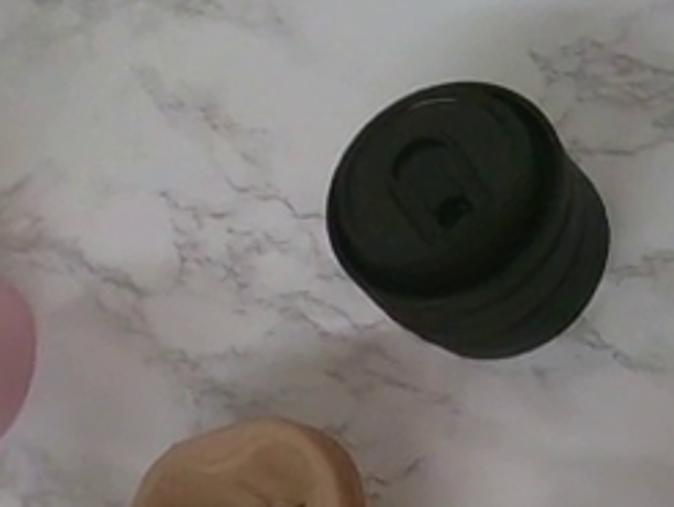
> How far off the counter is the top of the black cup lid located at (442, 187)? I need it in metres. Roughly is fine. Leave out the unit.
0.08
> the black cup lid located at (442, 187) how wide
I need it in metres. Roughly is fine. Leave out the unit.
0.08
